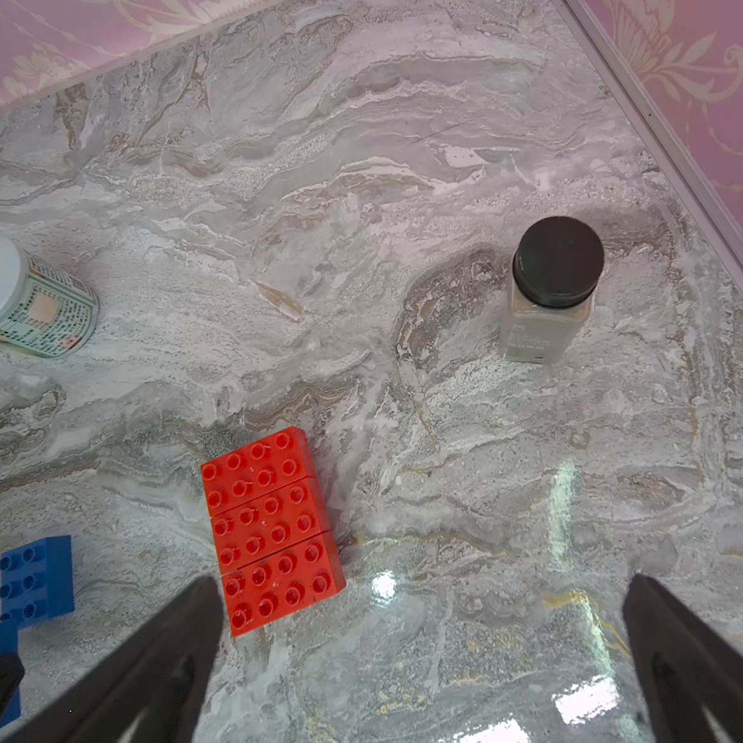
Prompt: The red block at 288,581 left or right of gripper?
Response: left

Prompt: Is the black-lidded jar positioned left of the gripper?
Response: no

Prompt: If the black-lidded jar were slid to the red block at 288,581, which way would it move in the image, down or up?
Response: down

